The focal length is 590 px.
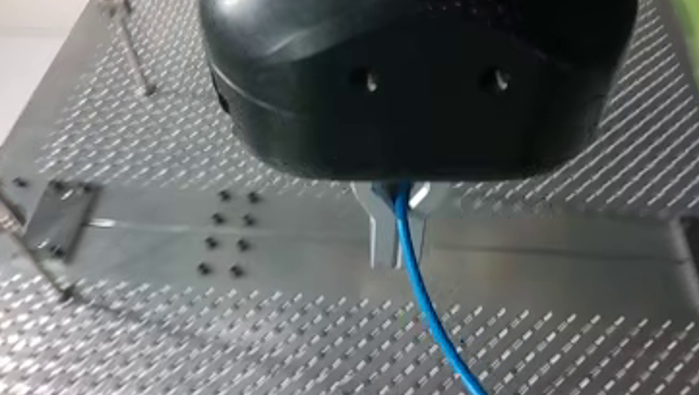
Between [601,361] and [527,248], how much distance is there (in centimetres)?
11.9

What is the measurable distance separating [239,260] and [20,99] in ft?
4.964

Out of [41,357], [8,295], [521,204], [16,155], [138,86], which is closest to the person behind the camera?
[41,357]

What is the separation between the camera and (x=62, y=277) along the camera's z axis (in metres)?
0.538

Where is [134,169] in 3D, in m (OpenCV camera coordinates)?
(-0.226, -0.029, 0.623)

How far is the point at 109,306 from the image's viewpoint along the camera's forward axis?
518mm

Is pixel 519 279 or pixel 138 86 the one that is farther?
pixel 138 86

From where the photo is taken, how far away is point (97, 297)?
52.5 cm

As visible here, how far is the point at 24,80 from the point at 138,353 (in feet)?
5.269

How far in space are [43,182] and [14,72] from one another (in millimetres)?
1441

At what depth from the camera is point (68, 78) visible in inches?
28.23

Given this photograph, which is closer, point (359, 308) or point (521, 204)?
point (359, 308)

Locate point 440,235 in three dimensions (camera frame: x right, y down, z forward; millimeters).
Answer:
(88, 36, 566)

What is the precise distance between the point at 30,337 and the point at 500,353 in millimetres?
398

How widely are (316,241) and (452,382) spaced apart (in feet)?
0.596

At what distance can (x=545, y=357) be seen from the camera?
1.588 ft

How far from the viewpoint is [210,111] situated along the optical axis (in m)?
0.680

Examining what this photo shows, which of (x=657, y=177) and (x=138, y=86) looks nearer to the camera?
(x=657, y=177)

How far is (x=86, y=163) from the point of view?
2.061 ft

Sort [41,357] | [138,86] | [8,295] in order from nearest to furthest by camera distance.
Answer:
1. [41,357]
2. [8,295]
3. [138,86]

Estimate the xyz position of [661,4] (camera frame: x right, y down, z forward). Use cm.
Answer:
(42.4, -26.2, 81.2)

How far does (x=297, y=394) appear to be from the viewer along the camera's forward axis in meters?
0.466

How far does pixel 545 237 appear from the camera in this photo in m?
0.563
